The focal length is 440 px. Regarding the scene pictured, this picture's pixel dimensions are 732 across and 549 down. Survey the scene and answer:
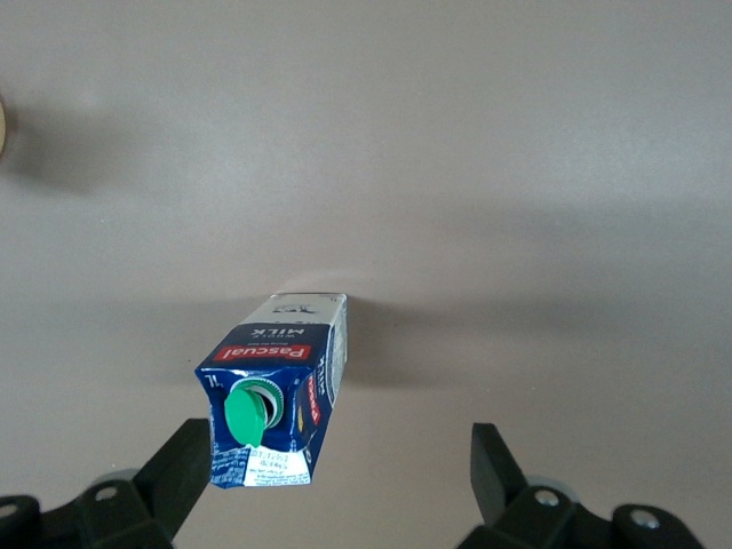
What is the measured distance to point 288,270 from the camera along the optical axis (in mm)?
436

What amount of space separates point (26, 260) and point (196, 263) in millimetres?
173

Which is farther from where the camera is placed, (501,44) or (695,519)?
(695,519)

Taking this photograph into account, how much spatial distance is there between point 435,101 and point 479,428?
1.094 ft

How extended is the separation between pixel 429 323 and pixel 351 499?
0.715 ft

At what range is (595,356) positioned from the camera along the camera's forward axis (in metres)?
0.444

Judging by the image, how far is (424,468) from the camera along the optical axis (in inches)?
18.68

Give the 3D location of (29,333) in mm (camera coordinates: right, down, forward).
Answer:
(-354, 56, 456)

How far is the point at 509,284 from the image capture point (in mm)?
432

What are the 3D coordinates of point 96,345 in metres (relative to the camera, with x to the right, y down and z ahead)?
(-0.284, 0.069, 0.457)

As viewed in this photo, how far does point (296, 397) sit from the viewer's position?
0.255 m

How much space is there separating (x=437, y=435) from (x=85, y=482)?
394 mm

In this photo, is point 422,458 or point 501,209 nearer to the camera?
point 501,209

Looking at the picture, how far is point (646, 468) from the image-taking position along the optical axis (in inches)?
18.39

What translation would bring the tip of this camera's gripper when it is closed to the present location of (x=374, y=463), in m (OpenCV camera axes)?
(0.016, 0.136, 0.311)

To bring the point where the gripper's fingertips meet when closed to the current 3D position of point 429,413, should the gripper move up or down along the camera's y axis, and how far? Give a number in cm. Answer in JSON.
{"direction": "down", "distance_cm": 7.7}

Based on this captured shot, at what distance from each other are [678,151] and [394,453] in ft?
1.326

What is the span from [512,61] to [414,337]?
0.891 feet

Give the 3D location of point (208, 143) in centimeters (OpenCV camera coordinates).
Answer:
(-15.1, -12.7, 41.4)

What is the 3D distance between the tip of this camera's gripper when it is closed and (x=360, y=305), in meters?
0.279

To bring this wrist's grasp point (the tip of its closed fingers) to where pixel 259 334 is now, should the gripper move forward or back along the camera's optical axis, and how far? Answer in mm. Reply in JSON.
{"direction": "forward", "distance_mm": 147}

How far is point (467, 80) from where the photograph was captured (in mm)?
396

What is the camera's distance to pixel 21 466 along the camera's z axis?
488mm

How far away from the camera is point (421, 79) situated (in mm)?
397
